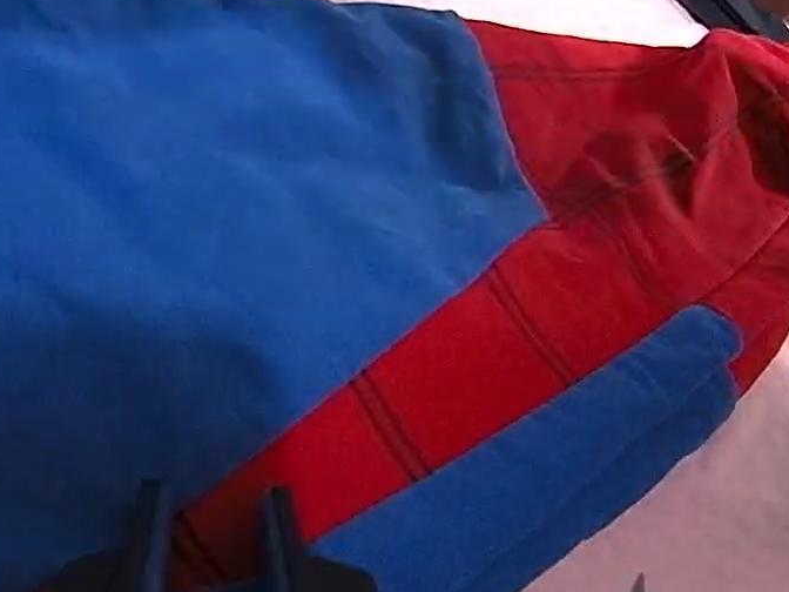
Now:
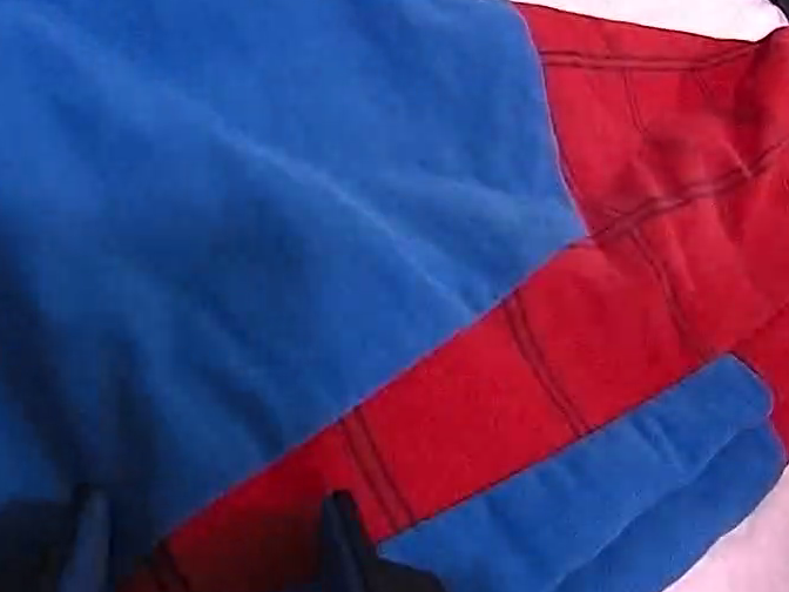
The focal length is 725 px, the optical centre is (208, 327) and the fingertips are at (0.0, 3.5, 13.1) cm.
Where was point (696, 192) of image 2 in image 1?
[645, 177]
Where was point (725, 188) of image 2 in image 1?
[672, 172]
